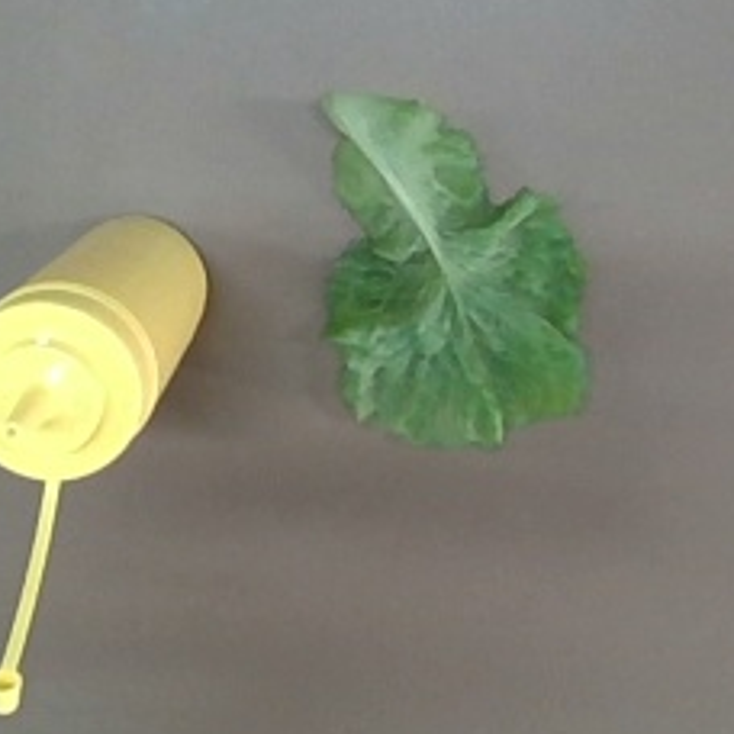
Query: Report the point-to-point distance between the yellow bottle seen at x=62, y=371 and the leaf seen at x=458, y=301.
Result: 20.7cm
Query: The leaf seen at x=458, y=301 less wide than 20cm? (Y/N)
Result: Y
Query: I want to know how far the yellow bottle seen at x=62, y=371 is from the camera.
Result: 39.5cm
